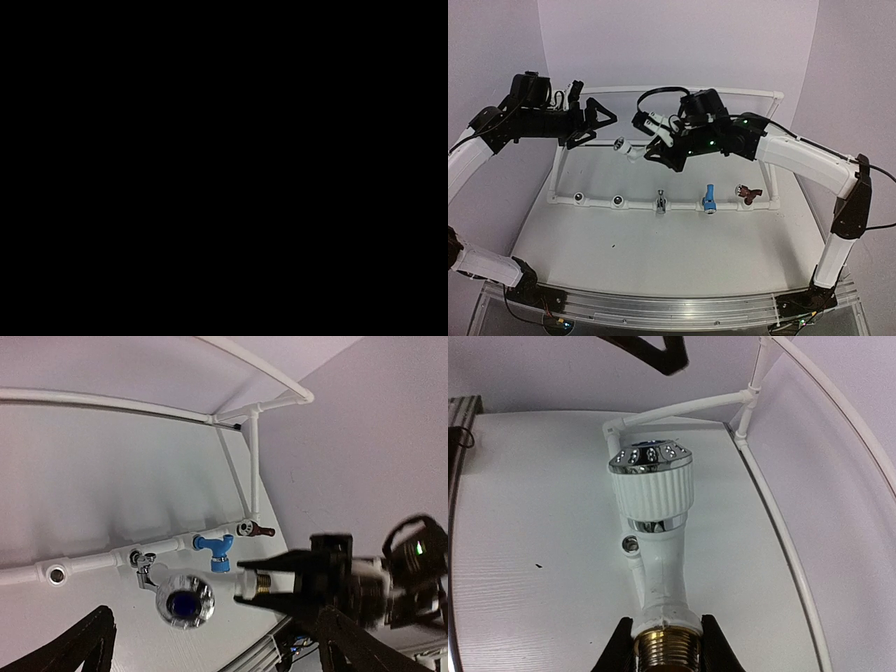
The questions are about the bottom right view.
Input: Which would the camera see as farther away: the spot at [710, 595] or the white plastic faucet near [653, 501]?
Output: I think the spot at [710, 595].
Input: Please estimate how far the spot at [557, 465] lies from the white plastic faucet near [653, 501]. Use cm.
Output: Around 42.4 centimeters.
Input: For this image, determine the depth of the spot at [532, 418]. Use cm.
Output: About 48.0 centimeters from the camera.
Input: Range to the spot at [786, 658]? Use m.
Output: I'd estimate 0.416 meters.
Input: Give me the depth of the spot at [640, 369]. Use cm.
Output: It's about 52.1 centimeters away.
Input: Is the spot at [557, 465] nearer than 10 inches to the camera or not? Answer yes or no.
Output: no
